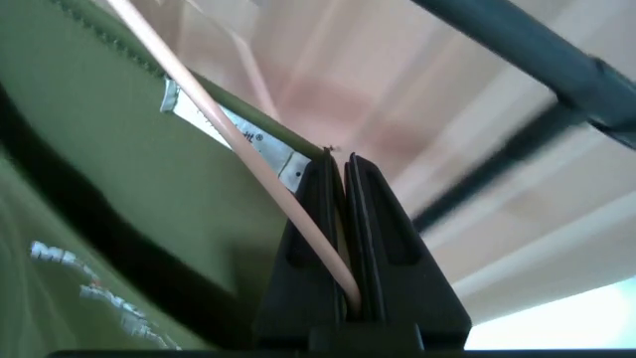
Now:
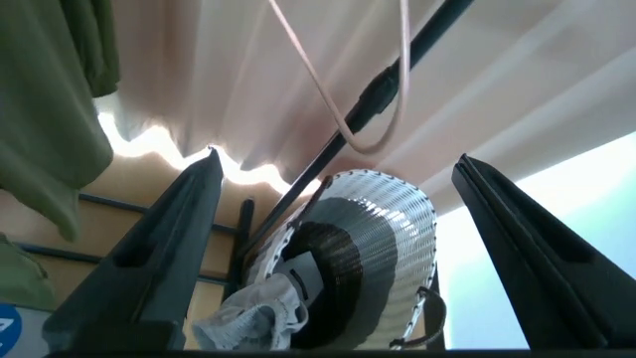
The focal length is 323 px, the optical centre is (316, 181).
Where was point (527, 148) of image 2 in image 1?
[510, 286]
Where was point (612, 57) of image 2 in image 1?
[572, 220]
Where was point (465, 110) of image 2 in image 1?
[444, 253]
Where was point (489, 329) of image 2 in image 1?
out of view
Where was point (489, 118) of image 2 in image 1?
[469, 260]
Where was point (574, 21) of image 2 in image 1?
[531, 193]
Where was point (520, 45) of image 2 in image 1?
[486, 206]
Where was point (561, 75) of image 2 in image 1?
[530, 230]
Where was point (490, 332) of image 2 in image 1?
out of view
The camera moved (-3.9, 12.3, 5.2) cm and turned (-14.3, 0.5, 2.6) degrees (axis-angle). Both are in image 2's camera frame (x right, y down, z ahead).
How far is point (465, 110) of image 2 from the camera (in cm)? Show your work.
Same point in image 1: (444, 253)
Lens distortion: small
Without the rotation = (444, 253) rotated by (14.3, -0.5, -2.6) degrees = (439, 166)
Parallax in y = 166 - 110 = 56 px
Pixels from centre = 166 - 181 = -15 px
Depth = (focal length * move down - pixels from centre * move ahead) / parallax = (323 * 12.3 - (-15) * 5.2) / 56 = (3972.9 - (-78)) / 56 = 4050.9 / 56 = 72.3 cm
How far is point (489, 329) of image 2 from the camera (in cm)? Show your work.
Same point in image 1: out of view, so can't triangulate
Depth ≈ 92.1 cm
